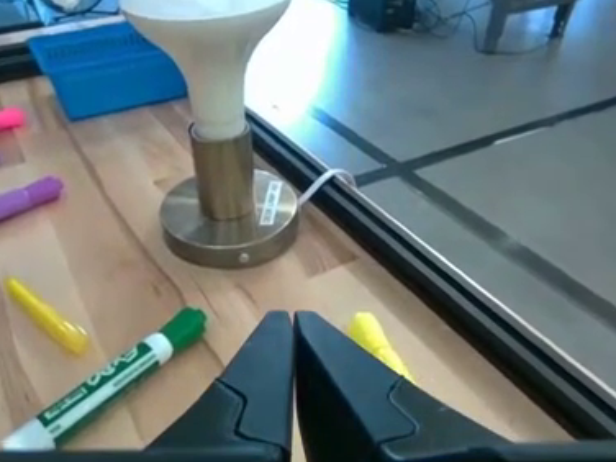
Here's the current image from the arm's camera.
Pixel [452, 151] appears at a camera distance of 230 centimeters.
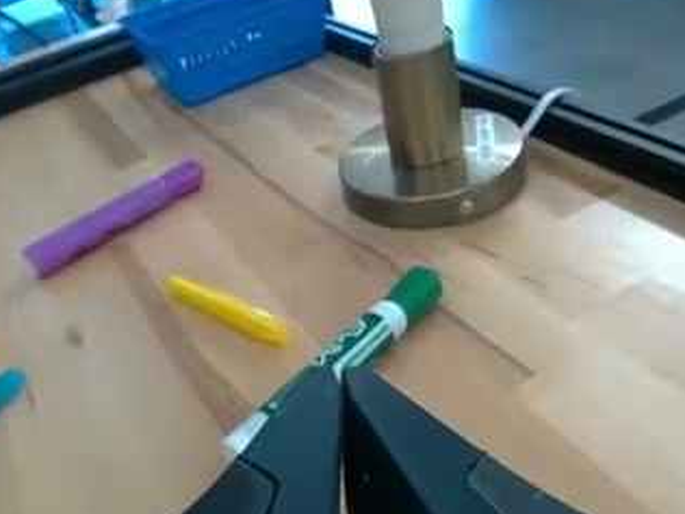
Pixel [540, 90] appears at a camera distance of 43 centimeters.
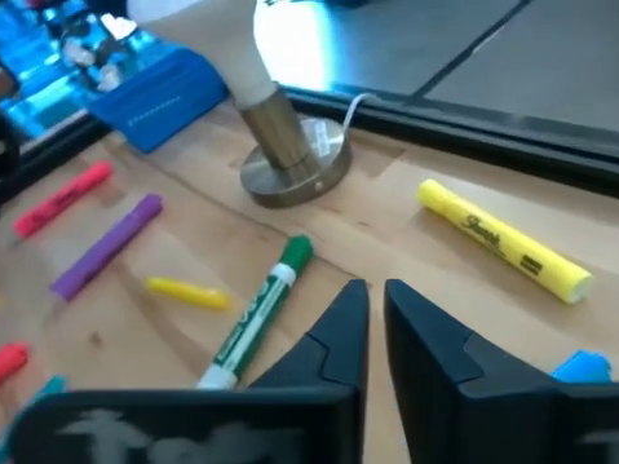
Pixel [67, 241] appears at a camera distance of 45 centimeters.
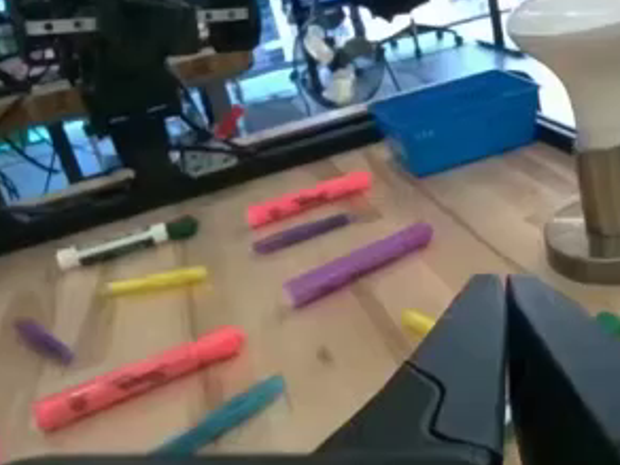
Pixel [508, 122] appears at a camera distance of 64 centimeters.
